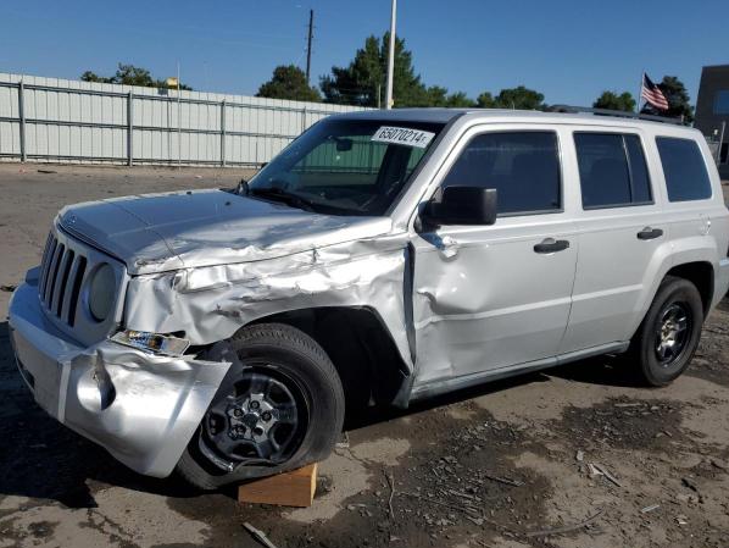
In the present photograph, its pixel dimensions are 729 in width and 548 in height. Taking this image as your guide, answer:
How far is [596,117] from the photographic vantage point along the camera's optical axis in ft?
15.6

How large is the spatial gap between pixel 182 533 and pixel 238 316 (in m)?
1.01

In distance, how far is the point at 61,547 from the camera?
9.81ft

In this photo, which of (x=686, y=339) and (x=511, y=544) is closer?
(x=511, y=544)

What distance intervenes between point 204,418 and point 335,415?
639mm

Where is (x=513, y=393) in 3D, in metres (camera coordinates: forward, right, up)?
(5.03, 1.08, -0.86)

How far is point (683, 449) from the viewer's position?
14.0 ft

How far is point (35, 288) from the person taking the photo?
12.5 ft

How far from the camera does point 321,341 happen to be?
3702 mm

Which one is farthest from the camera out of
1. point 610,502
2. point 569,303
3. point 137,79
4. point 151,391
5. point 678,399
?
point 137,79

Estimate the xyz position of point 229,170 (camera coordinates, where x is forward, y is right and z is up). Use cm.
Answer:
(2585, -500, 385)

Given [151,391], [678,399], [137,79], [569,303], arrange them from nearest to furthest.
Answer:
[151,391], [569,303], [678,399], [137,79]

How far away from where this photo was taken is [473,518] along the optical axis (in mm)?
3371

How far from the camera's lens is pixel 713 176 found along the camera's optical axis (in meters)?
5.46

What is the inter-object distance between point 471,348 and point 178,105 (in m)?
22.8

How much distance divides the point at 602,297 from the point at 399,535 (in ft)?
7.28

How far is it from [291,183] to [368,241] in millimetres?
1046

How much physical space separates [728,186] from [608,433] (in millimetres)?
36251

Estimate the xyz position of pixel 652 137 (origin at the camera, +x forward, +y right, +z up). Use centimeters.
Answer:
(500, 208, 98)

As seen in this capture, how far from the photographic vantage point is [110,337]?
9.54 ft

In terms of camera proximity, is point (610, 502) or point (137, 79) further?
point (137, 79)

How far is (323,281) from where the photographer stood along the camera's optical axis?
3.29m

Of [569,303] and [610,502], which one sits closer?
[610,502]
